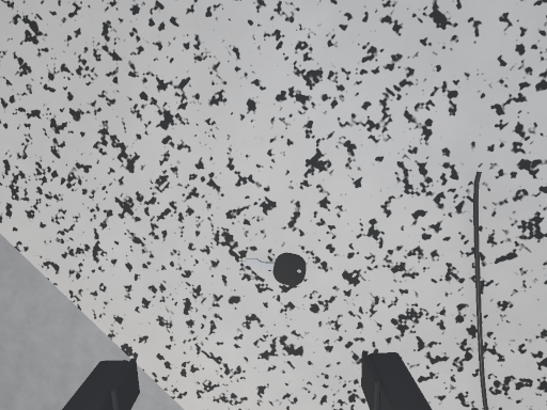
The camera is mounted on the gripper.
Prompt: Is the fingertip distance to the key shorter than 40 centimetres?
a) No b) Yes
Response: b)

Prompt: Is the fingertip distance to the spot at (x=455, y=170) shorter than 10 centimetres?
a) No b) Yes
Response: a)

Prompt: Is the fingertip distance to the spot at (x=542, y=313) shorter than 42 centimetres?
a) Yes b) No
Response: a)

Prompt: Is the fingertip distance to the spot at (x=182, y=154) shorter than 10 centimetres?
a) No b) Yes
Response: a)

